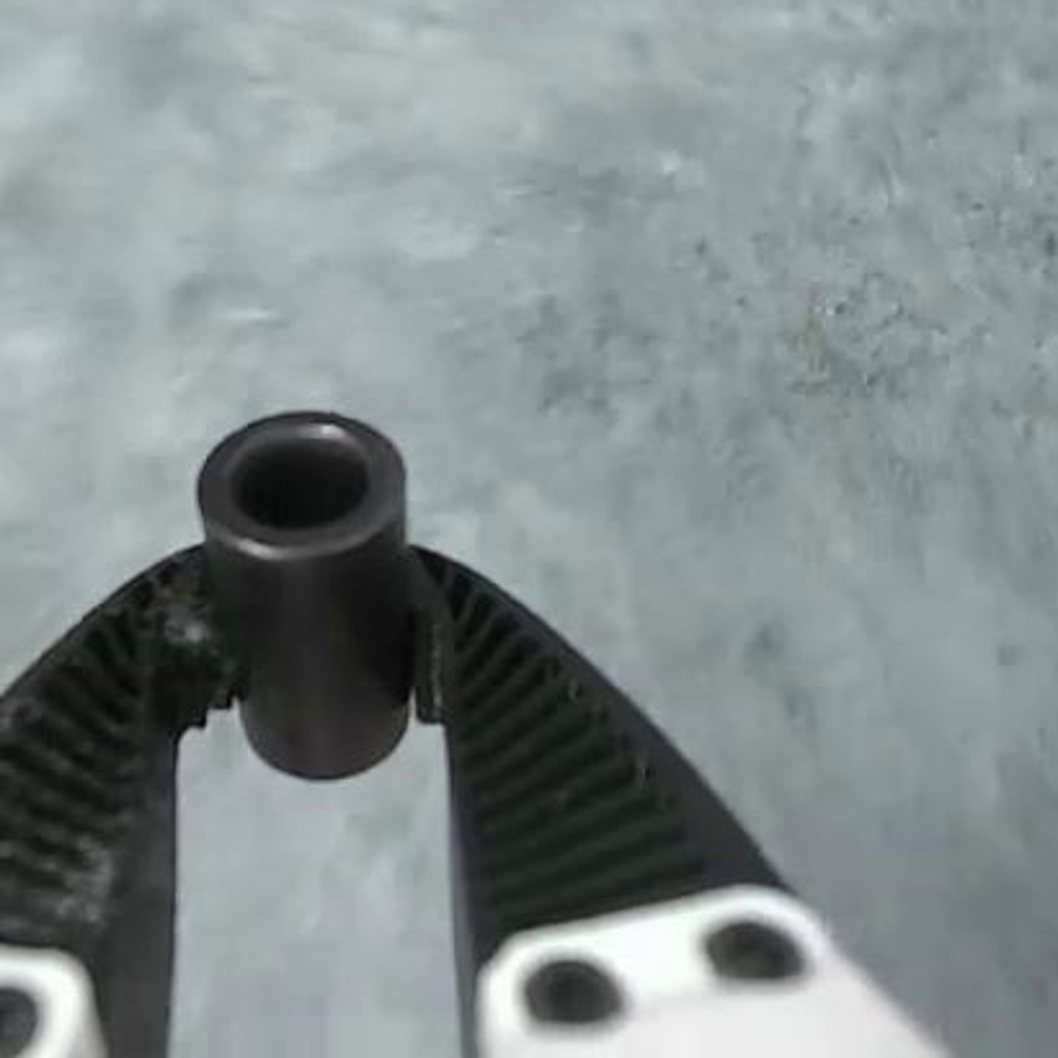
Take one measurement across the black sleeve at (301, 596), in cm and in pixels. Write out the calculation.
Actual size ≈ 1.9 cm
Endpoints: (214, 604), (412, 586)
Apparent size = √((412 - 214)² + (604 - 586)²) = 199 px
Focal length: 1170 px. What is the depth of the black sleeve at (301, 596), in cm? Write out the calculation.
Distance from the camera = focal length × actual size / apparent size = 1170 × 1.9 / 199 = 11.2 cm
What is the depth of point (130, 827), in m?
0.090
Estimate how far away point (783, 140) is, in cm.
17.8
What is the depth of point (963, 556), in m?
0.179
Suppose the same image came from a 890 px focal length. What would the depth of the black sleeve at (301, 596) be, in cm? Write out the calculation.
Distance from the camera = focal length × actual size / apparent size = 890 × 1.9 / 199 = 8.5 cm
